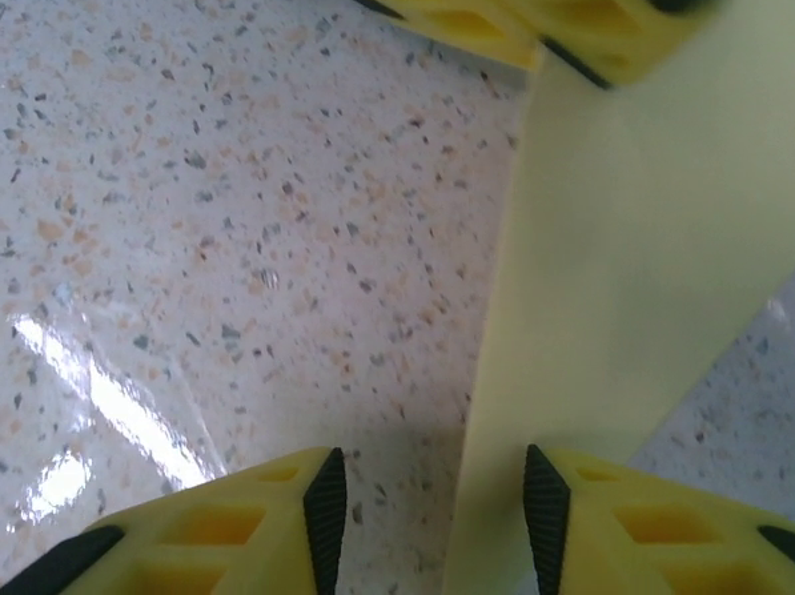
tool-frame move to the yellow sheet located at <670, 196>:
right: 54 millimetres; up: 37 millimetres; forward: 48 millimetres
